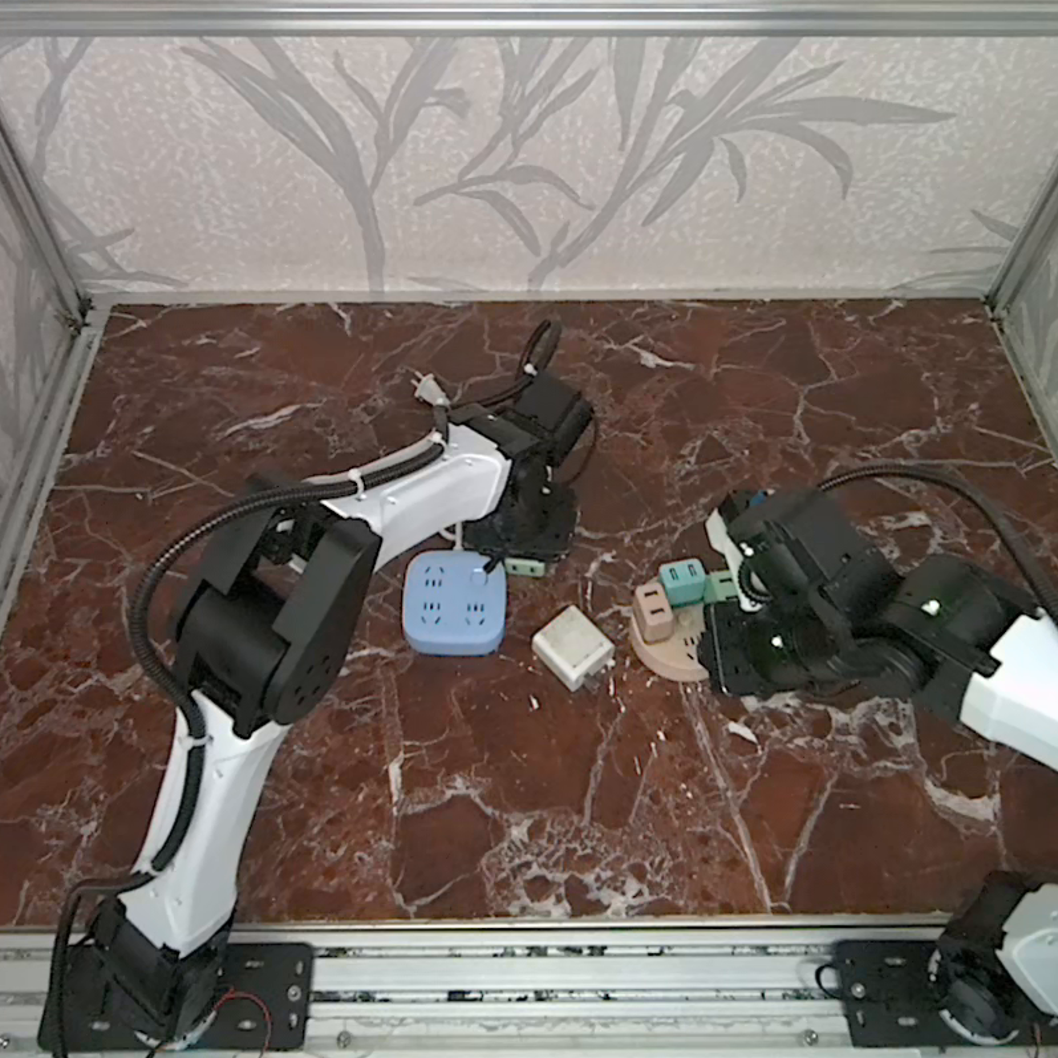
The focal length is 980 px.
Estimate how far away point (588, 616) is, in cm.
94.6
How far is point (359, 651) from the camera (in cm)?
93.9
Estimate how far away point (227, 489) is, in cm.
106.2
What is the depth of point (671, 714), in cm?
90.3
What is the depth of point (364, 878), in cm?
81.3
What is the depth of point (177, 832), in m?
0.610
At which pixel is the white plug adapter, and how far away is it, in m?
(571, 643), 0.915 m
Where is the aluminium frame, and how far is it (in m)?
(286, 1000), 0.744 m
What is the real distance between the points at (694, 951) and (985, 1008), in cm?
22.0
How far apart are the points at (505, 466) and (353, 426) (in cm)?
42.7
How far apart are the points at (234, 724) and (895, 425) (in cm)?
83.2
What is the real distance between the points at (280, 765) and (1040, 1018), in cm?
60.0
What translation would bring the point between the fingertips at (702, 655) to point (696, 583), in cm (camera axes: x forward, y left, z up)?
11.3, -1.8, 3.5
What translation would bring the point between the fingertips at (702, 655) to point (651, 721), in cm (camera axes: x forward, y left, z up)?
10.7, 2.5, -9.0
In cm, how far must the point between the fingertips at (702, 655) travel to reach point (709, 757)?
14.7
